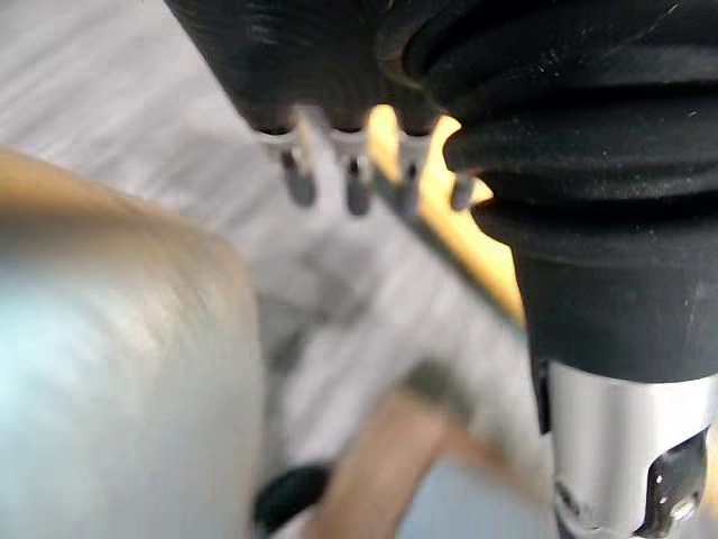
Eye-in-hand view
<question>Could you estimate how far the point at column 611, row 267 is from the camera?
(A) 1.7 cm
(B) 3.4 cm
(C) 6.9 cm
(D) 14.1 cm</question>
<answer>(C)</answer>
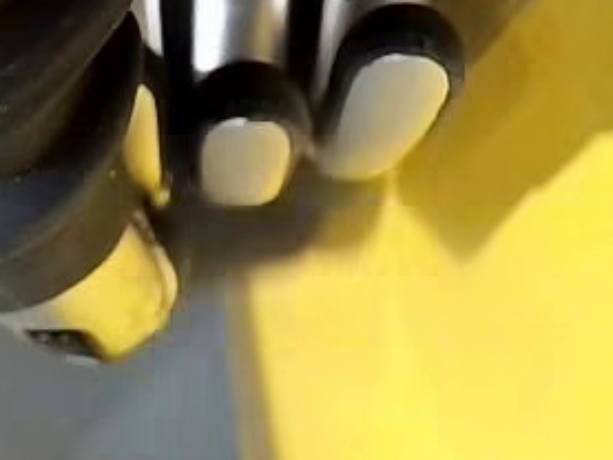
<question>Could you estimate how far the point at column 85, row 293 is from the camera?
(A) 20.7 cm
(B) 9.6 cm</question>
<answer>(B)</answer>
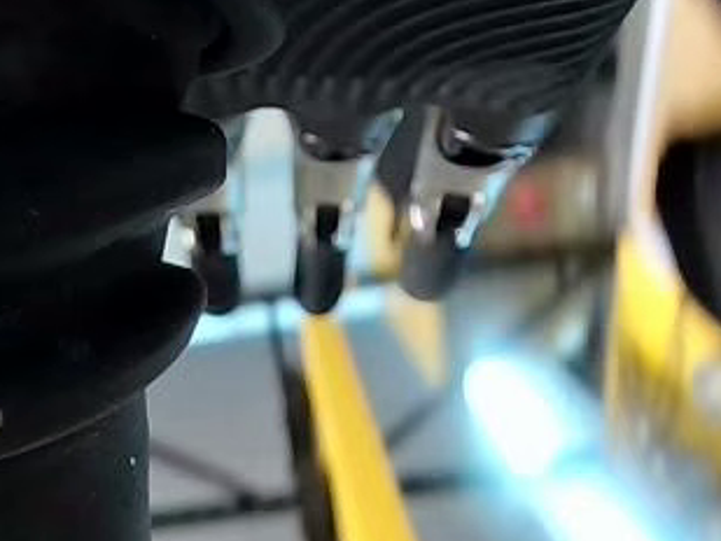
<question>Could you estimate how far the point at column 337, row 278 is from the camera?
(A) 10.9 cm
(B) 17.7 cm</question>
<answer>(B)</answer>
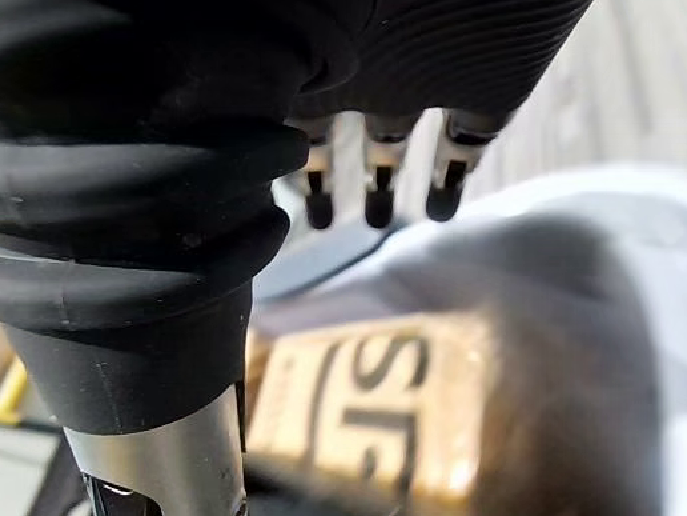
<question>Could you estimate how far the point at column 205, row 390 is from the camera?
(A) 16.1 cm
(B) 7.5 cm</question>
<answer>(B)</answer>
